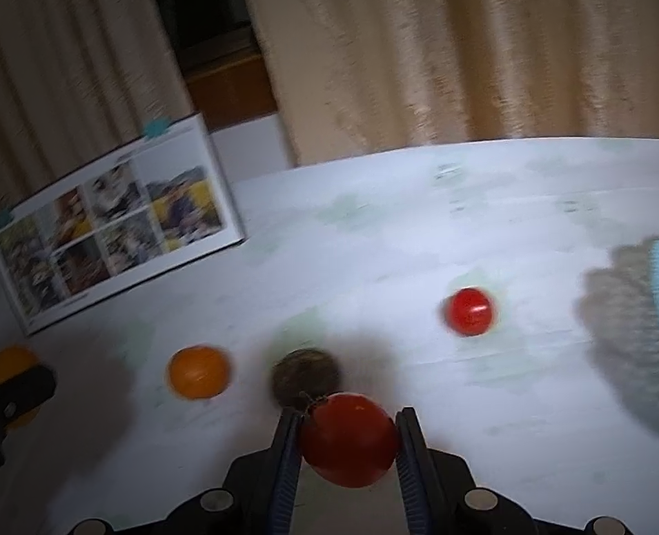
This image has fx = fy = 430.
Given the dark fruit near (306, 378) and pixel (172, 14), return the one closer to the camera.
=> The dark fruit near (306, 378).
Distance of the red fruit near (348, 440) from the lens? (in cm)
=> About 10.4 centimeters.
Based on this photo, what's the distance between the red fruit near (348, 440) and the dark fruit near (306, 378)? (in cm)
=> About 12.1 centimeters.
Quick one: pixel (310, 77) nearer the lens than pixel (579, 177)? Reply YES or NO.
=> NO.
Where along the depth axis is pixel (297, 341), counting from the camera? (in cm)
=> About 28.0 centimeters.
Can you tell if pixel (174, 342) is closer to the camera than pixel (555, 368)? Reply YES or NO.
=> NO.
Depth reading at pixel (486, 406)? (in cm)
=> About 19.8 centimeters.
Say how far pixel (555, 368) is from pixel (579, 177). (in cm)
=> About 26.1 centimeters.
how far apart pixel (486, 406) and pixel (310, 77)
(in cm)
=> About 59.8 centimeters.
